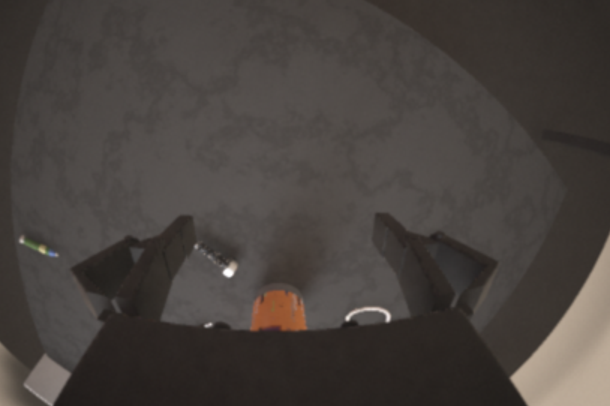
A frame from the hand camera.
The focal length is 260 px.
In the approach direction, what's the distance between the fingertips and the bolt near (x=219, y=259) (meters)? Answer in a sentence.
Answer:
Projected onto the approach axis, the distance from the fingertips to the bolt near (x=219, y=259) comes to 0.114 m.
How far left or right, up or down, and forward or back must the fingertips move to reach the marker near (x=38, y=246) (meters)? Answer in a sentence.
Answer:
To touch the marker near (x=38, y=246), the robot must shift its gripper 0.412 m to the left, 0.119 m down and 0.114 m forward.
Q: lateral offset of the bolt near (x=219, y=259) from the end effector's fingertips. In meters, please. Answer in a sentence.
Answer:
In the left-right direction, the bolt near (x=219, y=259) is displaced from the claw by 0.073 m to the left.
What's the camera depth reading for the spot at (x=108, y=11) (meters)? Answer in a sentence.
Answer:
The camera's distance to the spot at (x=108, y=11) comes out to 0.205 m.
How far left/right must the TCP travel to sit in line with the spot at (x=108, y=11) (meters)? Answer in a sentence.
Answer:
The left-right offset of the spot at (x=108, y=11) with respect to the end effector is 0.208 m to the left.
